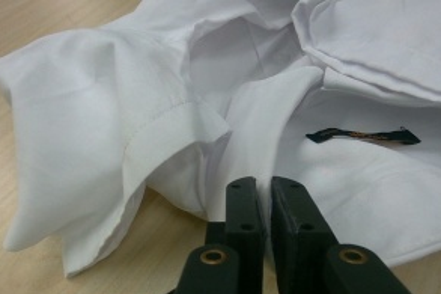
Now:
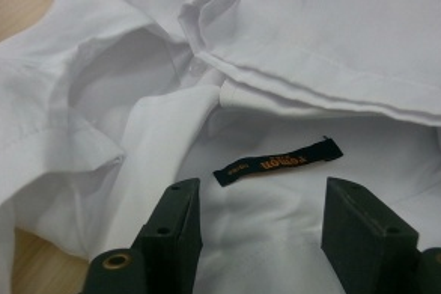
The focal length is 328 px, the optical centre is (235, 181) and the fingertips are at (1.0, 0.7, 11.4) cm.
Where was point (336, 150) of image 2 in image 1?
[413, 137]
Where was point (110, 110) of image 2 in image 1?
[209, 86]
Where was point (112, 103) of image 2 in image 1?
[212, 81]
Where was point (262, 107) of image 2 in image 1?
[366, 94]
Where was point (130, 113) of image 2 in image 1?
[234, 93]
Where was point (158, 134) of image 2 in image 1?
[260, 113]
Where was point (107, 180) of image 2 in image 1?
[218, 148]
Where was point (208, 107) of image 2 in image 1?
[304, 91]
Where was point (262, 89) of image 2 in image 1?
[367, 81]
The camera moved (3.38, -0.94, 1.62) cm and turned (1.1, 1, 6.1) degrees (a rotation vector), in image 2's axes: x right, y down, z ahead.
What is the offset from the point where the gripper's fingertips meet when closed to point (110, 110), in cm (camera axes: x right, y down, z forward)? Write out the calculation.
Match in image 1: (209, 86)
Lens distortion: small
Corrected for the turn = (209, 86) rotated by (-1.1, -1, -6.1) degrees = (194, 96)
Shift in x = 194 − 110 = 84 px
Pixels from centre = 194 − 235 = -41 px
Depth = (focal length × move right − pixels from centre × move ahead) ÷ shift = (328 × 3.38 − (-41) × 1.62) ÷ 84 = (1108.64 − (-66.42)) ÷ 84 = 1175.06 ÷ 84 = 14.0 cm
Right of the camera = (x − centre x) × depth ÷ focal length = (110 − 235) × 14.0 ÷ 328 = -5.3 cm
Down from the camera = (y − centre y) × depth ÷ focal length = (110 − 181) × 14.0 ÷ 328 = -3.0 cm
From the fingertips = (right, down, depth) − fingertips = (-5.3, -3.0, 14.0) − (1.0, 0.7, 11.4) = (-6.3, -3.7, 2.6) cm
If I closed now, would that point be between the fingertips? no
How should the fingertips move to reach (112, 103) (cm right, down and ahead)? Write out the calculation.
Match in image 1: (212, 81)
Lens distortion: small
Corrected for the turn = (212, 81) rotated by (-1.1, -1, -6.1) degrees = (196, 91)
Shift in x = 196 − 112 = 84 px
Pixels from centre = 196 − 235 = -39 px
Depth = (focal length × move right − pixels from centre × move ahead) ÷ shift = (328 × 3.38 − (-39) × 1.62) ÷ 84 = (1108.64 − (-63.18)) ÷ 84 = 1171.82 ÷ 84 = 14.0 cm
Right of the camera = (x − centre x) × depth ÷ focal length = (112 − 235) × 14.0 ÷ 328 = -5.2 cm
Down from the camera = (y − centre y) × depth ÷ focal length = (103 − 181) × 14.0 ÷ 328 = -3.3 cm
From the fingertips = (right, down, depth) − fingertips = (-5.2, -3.3, 14.0) − (1.0, 0.7, 11.4) = (-6.2, -4.0, 2.6) cm
If I closed now, would that point be between the fingertips? no
